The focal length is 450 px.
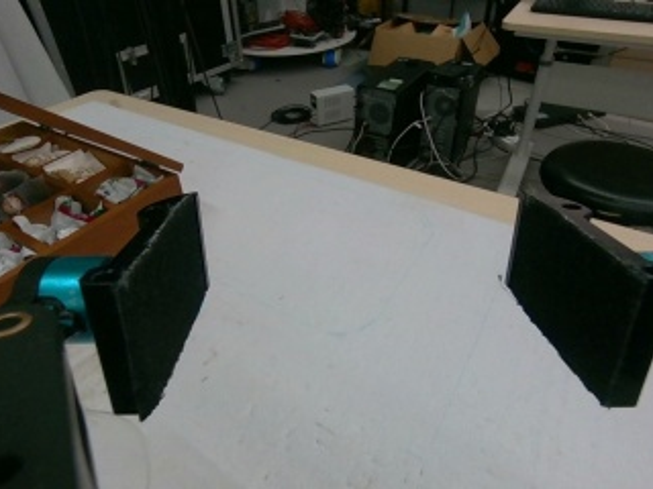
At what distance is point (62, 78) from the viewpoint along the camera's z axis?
5.772 ft

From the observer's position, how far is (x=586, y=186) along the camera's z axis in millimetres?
900

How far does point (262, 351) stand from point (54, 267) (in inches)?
9.61

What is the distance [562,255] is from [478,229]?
1.133 feet

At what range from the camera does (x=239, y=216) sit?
0.445 metres

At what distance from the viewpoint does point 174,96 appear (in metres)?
1.535

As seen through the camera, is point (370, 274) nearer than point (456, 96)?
Yes

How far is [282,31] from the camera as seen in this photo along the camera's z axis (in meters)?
2.815

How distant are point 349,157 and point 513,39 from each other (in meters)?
2.420

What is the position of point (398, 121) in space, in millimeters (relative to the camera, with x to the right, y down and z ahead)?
(271, -463, 1662)

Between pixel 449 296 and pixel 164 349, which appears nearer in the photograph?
pixel 164 349

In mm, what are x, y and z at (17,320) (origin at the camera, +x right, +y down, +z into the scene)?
(-47, 12, 67)

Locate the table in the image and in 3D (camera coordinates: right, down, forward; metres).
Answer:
[227, 127], at (-0.141, -0.168, 0.631)

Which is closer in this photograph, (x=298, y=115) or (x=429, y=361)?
(x=429, y=361)

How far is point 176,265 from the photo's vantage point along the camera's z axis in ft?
0.305

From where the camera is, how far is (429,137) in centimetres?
162.2

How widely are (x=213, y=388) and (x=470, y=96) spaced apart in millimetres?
1751

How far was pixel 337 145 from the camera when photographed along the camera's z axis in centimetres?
205.2
